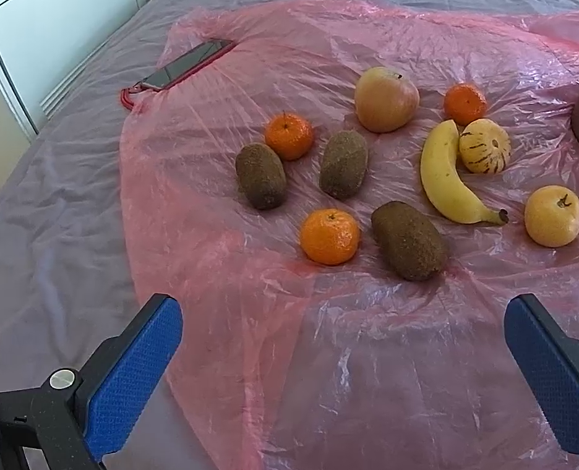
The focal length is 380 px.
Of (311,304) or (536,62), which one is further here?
(536,62)

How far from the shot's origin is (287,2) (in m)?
0.512

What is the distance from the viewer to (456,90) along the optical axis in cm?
33.8

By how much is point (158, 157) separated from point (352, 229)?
0.225 m

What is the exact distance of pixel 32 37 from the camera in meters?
0.708

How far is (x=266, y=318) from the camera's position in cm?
25.0

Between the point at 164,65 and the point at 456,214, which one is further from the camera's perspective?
the point at 164,65

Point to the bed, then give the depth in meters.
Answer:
(28, 234), 0.359 meters

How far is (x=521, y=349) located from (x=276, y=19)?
1.796ft

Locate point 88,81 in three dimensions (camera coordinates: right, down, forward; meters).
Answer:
(-0.368, -0.256, 0.567)

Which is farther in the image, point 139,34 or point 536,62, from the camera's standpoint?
point 139,34

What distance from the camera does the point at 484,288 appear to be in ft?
0.779

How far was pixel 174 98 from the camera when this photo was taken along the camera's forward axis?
448 mm

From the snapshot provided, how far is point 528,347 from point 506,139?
0.278m

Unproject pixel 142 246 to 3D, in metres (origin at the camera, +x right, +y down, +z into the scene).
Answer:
(-0.128, 0.012, 0.313)

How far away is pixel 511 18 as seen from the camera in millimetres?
452

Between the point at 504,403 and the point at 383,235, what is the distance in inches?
5.83

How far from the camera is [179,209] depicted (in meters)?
0.334
